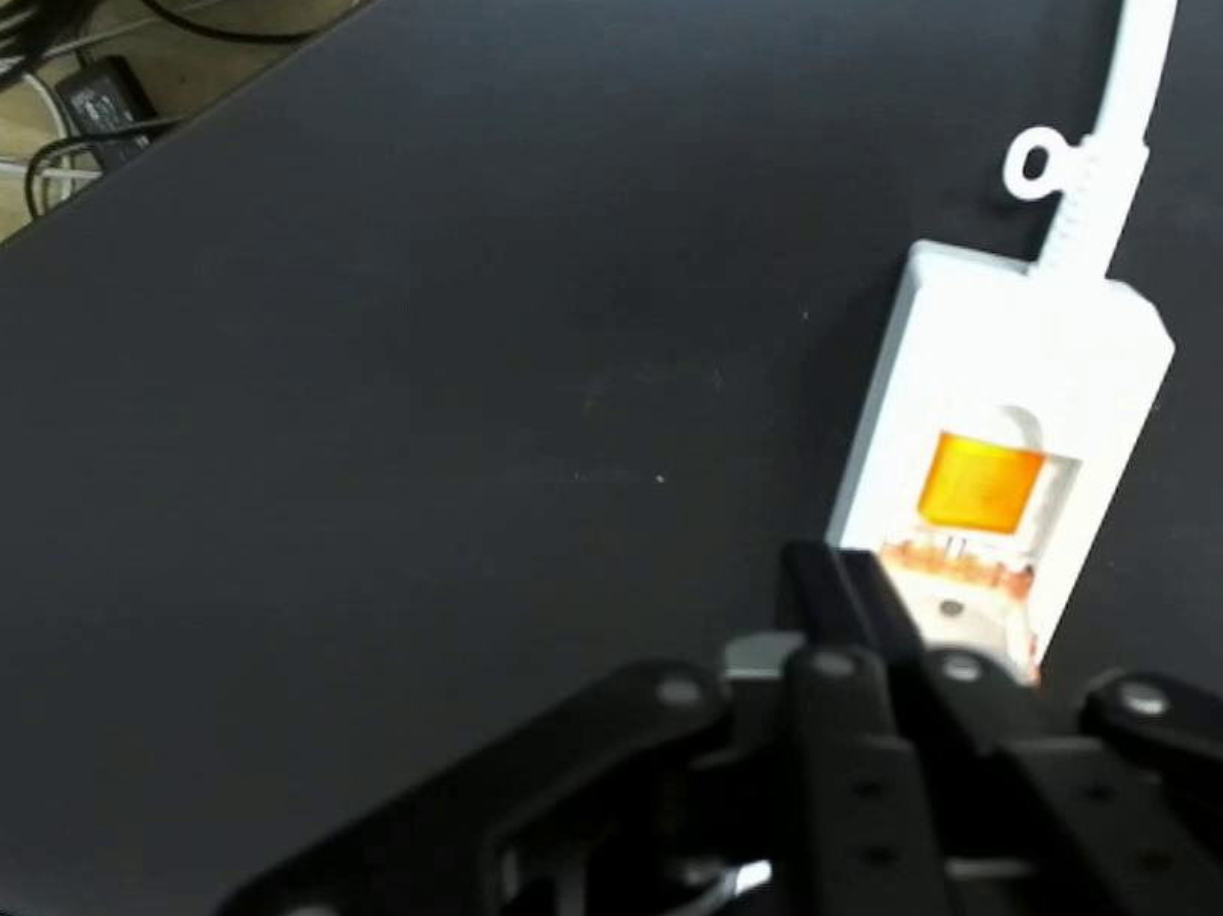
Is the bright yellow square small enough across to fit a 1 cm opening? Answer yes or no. No.
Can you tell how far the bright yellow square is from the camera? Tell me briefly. Maybe 23.0 cm.
